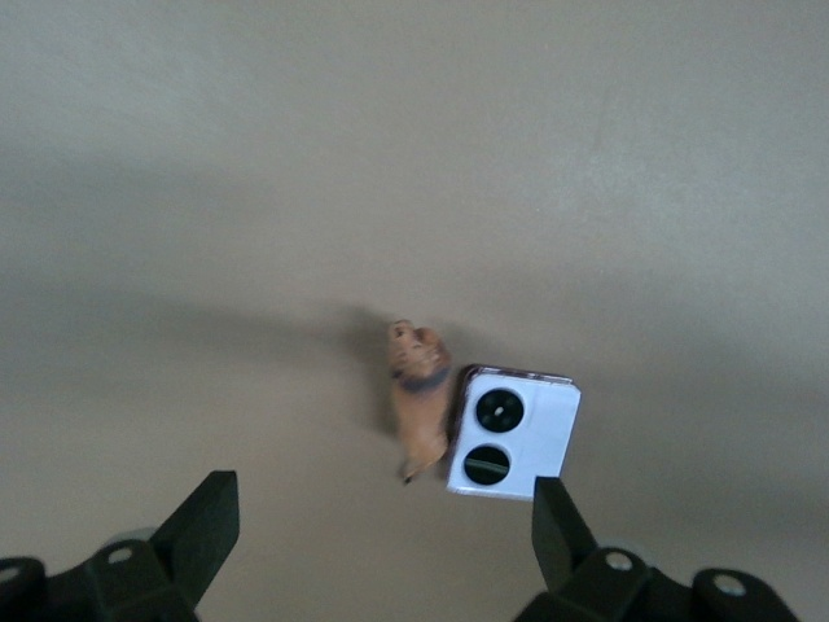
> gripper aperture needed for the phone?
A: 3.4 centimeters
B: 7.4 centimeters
B
